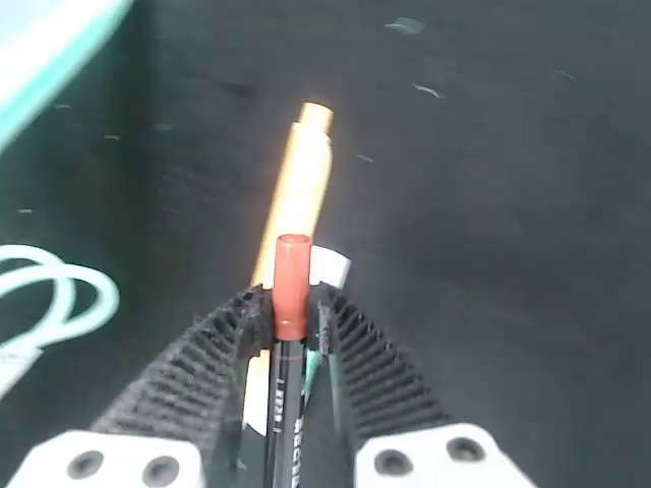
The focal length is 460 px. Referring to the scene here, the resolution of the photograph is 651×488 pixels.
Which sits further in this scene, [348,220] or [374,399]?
[348,220]

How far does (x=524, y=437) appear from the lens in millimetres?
220

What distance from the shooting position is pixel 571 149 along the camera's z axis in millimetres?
218

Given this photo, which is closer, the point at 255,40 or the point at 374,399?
the point at 374,399

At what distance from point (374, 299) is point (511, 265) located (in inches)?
2.61

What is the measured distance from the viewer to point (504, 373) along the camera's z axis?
0.22 metres

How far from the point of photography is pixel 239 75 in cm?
20.4

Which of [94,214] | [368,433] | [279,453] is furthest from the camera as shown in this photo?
[94,214]

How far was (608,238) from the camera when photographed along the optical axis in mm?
221

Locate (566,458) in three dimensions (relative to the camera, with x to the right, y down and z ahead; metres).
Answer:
(0.118, 0.106, 0.222)

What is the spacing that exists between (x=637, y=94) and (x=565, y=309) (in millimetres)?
108

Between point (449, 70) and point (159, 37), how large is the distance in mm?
129

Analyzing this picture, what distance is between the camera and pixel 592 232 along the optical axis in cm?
22.0

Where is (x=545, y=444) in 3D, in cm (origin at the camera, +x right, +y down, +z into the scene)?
(10.8, 9.9, 22.1)

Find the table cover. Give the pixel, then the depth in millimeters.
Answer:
(488, 153), 214 millimeters

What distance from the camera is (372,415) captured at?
86mm

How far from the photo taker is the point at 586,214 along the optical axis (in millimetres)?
219

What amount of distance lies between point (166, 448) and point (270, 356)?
0.06 metres

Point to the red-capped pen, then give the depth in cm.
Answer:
(290, 269), 12.9 cm
